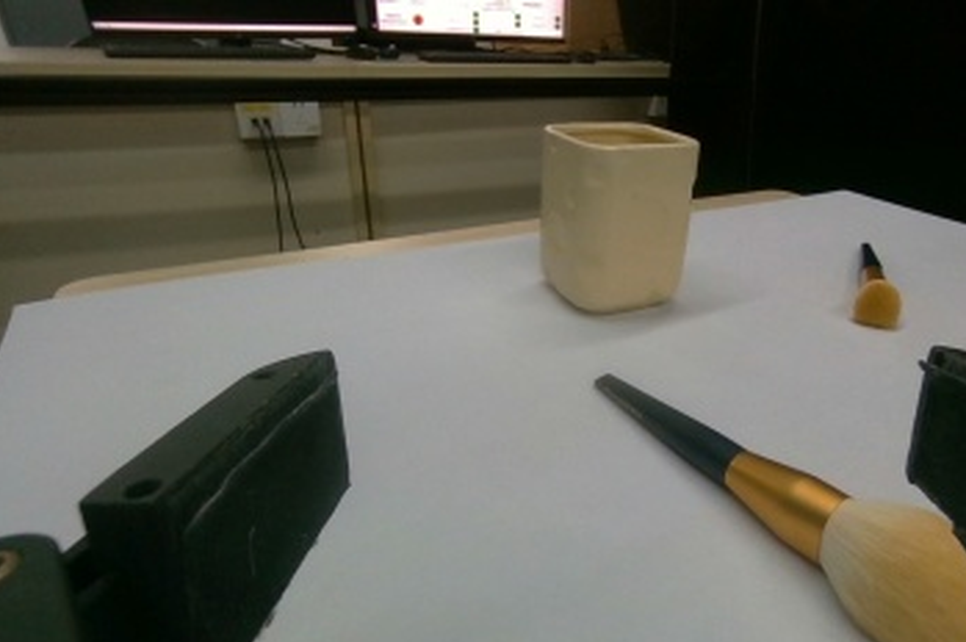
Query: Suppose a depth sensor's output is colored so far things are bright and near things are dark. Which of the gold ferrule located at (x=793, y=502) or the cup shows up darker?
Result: the gold ferrule
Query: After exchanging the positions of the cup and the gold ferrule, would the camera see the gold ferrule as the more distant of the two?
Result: yes
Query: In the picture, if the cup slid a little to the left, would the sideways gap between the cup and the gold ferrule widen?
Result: yes
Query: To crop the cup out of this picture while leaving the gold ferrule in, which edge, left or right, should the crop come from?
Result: left
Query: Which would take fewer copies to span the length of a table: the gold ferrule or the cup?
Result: the cup
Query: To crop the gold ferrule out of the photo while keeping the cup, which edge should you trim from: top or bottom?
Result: bottom
